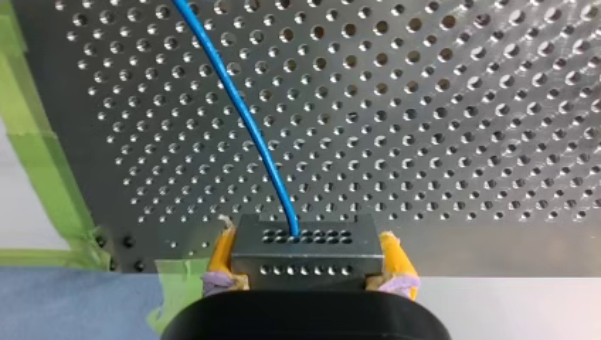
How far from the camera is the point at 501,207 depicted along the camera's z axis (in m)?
0.332

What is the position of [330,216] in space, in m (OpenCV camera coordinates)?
(0.024, 0.029, 0.357)

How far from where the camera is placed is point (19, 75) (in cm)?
32.0

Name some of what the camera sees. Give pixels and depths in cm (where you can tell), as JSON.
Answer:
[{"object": "blue cable", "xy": [241, 106]}, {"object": "grey connector block", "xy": [305, 259], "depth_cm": 11.4}]

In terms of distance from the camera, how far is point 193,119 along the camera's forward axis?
0.325m

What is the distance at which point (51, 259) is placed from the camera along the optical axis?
0.441 metres

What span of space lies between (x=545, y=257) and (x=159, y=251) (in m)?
0.339

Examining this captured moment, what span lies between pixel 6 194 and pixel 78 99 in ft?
0.465

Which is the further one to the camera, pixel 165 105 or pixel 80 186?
pixel 80 186

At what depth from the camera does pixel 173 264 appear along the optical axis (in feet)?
1.350

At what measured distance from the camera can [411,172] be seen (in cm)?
32.4

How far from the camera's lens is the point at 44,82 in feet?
1.051

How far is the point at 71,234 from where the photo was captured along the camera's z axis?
0.407 metres

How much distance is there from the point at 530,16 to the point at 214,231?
28.8cm

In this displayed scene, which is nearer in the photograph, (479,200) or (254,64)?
(254,64)

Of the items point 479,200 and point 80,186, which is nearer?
point 479,200

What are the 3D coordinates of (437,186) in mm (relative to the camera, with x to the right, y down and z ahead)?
(104, 3, 330)

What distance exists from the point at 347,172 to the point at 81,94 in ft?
0.687
